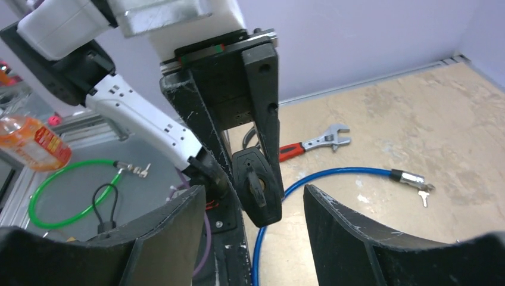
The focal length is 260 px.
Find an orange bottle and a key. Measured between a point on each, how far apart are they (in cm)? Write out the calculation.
Orange bottle: at (30, 142), depth ≈ 60.8 cm
Key: at (421, 193), depth ≈ 51.4 cm
Difference across the image ≈ 87.6 cm
Depth difference = 60.8 - 51.4 = 9.4 cm
Total distance = √(difference across the image² + depth difference²) = √(87.6² + 9.4²) = 88.1 cm
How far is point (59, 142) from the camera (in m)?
0.679
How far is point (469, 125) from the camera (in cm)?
59.8
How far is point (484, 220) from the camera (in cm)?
46.4
